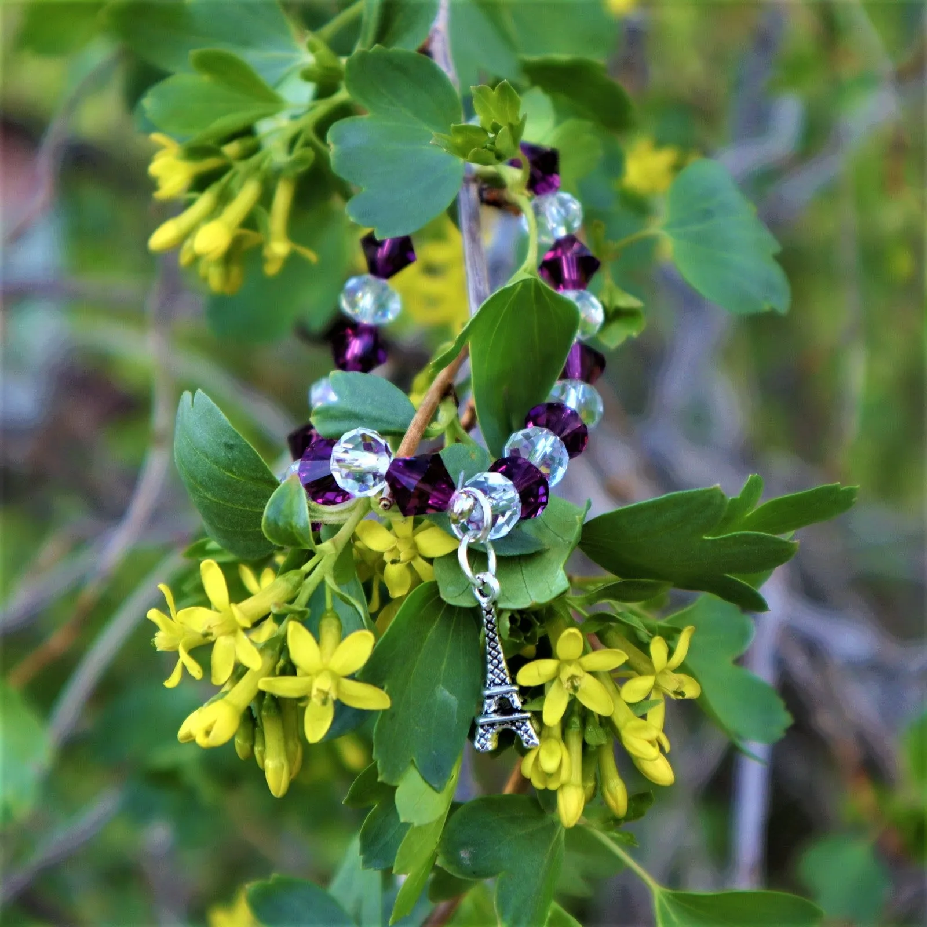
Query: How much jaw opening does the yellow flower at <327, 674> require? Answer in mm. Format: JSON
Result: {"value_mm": 14}
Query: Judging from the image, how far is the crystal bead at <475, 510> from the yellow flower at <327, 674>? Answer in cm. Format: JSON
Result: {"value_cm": 2.7}
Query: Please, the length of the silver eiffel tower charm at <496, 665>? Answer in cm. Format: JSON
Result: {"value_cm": 2.6}
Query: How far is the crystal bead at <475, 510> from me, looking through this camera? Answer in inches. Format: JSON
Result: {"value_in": 6.4}
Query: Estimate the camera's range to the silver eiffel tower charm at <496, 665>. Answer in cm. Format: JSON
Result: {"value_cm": 16.9}
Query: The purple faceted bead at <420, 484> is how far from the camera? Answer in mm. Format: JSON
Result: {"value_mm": 166}
